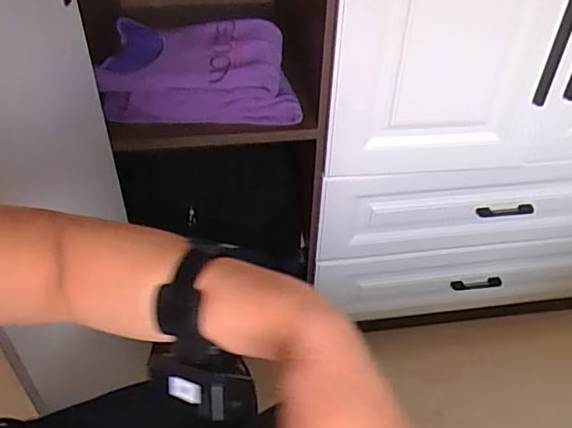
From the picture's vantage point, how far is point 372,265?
1117 mm

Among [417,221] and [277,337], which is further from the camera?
[417,221]

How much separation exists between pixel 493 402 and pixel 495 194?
593 millimetres

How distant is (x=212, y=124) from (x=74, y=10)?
27.5 cm

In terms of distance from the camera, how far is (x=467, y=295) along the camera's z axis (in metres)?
1.23

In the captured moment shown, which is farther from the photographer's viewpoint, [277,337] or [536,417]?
[536,417]

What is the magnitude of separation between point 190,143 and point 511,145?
555 mm

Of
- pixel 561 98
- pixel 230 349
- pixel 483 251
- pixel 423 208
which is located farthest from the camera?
pixel 483 251

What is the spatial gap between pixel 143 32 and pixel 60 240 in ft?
2.16

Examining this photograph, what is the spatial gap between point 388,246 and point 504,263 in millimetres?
282

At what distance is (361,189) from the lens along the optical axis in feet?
3.20

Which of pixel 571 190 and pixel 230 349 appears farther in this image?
pixel 571 190

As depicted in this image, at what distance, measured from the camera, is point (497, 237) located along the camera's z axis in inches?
43.87

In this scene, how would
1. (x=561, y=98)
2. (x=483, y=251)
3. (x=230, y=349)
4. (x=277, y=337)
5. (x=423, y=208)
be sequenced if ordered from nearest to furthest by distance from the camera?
1. (x=277, y=337)
2. (x=230, y=349)
3. (x=561, y=98)
4. (x=423, y=208)
5. (x=483, y=251)

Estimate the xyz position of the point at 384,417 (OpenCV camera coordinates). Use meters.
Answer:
(0.047, 0.096, 0.258)

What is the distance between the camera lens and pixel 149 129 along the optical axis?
0.90 m

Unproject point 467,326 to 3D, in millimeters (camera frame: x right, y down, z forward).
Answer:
(443, 275, 1329)

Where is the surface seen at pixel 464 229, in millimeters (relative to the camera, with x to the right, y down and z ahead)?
(358, 31, 1091)

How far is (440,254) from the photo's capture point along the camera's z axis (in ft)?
3.71

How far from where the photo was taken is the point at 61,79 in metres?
0.76

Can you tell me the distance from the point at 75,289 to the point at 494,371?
1214 millimetres

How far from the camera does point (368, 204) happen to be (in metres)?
1.00

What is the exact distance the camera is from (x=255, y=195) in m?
1.02
